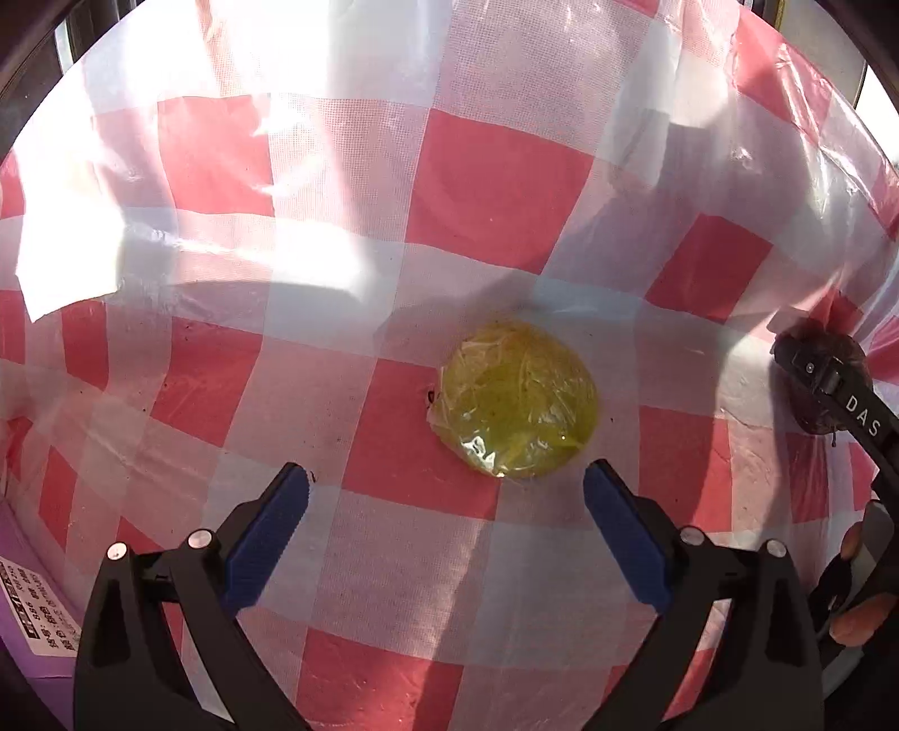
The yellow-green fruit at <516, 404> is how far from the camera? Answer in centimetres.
About 10.4 centimetres.
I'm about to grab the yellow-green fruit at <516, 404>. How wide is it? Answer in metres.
About 0.054 metres.
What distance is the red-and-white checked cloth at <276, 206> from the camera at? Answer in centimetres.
About 11.4 centimetres.
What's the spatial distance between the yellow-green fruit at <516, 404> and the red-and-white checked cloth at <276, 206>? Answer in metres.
About 0.117 metres.
